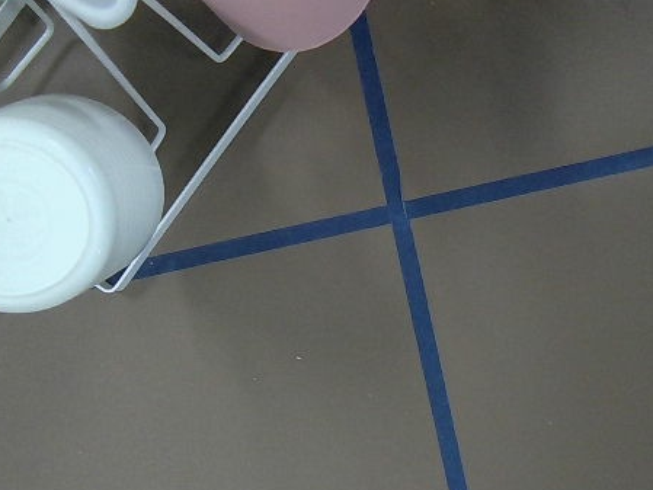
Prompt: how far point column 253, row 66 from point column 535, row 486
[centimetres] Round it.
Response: 26 centimetres.

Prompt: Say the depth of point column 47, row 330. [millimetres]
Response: 355 millimetres.

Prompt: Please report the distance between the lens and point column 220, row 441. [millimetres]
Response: 353 millimetres.

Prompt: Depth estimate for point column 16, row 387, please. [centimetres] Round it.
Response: 35 centimetres.

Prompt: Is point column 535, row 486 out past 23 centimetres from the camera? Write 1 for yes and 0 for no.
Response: 1

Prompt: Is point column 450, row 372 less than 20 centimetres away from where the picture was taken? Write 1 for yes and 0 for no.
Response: 0

